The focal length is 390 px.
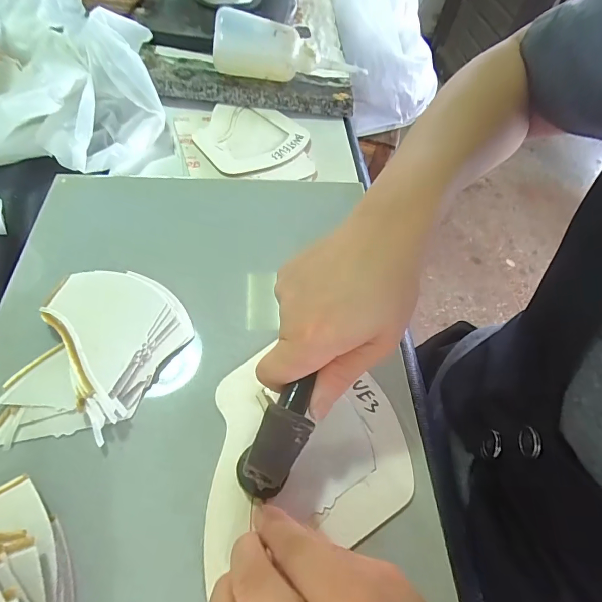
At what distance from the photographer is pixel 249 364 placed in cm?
26.8

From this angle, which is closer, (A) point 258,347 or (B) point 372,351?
(B) point 372,351

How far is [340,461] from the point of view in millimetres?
240

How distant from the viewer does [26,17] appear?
1.495ft

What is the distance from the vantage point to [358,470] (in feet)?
0.779

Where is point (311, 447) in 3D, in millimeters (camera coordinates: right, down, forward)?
(6, 90, 242)

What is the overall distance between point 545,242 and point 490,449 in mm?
1767

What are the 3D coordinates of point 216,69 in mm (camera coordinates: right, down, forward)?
(-103, -281, 480)

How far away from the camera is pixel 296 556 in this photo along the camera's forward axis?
17.4 centimetres

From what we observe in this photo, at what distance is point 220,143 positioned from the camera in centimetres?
43.5

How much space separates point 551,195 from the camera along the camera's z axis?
5.413 ft

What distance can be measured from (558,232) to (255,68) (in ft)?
5.613

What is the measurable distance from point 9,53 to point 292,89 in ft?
1.059

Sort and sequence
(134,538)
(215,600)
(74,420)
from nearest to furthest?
(215,600) < (134,538) < (74,420)

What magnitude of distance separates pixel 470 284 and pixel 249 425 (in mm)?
1311

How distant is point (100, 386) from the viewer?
237 mm

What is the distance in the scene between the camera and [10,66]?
0.437 m

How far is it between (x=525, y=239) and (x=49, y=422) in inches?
72.79

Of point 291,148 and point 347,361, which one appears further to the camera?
point 291,148

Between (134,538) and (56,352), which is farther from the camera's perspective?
(56,352)

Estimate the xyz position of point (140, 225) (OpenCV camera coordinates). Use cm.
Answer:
(-13.2, -6.2, 32.5)

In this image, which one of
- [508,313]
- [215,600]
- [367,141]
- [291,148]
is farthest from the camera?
[508,313]
